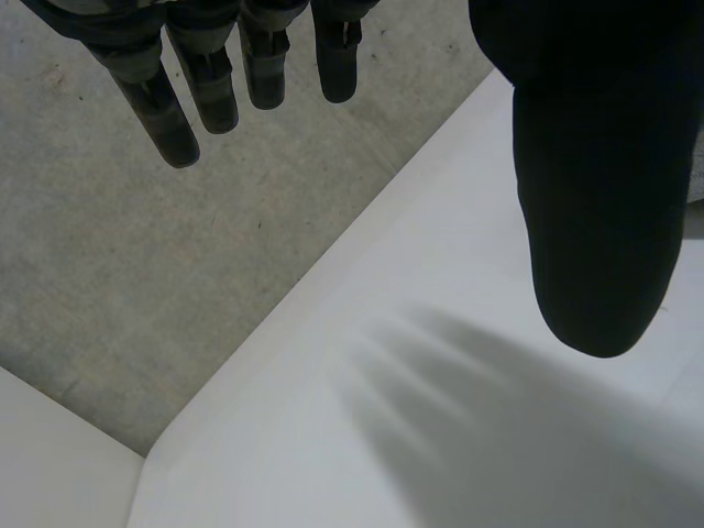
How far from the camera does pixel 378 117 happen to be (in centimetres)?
67.1

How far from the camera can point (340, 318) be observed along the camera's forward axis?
0.45 meters

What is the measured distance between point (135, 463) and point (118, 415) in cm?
7.3

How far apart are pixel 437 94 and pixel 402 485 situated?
620mm

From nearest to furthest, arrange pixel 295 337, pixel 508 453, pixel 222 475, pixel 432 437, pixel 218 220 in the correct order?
1. pixel 508 453
2. pixel 432 437
3. pixel 222 475
4. pixel 295 337
5. pixel 218 220

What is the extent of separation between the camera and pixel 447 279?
0.35m

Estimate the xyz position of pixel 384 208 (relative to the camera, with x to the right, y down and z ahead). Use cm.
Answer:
(4.4, -8.3, 60.6)

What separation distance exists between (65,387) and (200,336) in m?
0.19

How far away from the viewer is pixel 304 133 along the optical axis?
0.64m

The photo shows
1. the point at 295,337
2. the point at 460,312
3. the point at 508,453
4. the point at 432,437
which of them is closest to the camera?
the point at 508,453

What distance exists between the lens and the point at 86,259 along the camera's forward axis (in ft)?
1.87

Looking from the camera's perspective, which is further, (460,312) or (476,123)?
(476,123)

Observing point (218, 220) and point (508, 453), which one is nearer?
point (508, 453)

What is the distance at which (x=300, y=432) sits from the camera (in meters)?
0.35

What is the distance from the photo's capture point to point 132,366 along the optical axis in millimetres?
604

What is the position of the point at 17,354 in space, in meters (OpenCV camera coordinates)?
(-0.439, 0.114, 0.559)

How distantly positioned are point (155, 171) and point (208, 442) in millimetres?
360

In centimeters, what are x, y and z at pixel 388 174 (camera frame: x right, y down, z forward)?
(5.7, -14.8, 68.5)

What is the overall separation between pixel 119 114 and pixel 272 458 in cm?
47.9

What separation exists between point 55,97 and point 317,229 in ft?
1.24

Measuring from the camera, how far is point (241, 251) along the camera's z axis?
2.072 feet

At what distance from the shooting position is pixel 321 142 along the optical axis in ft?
2.13

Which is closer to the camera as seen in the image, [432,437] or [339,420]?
[432,437]
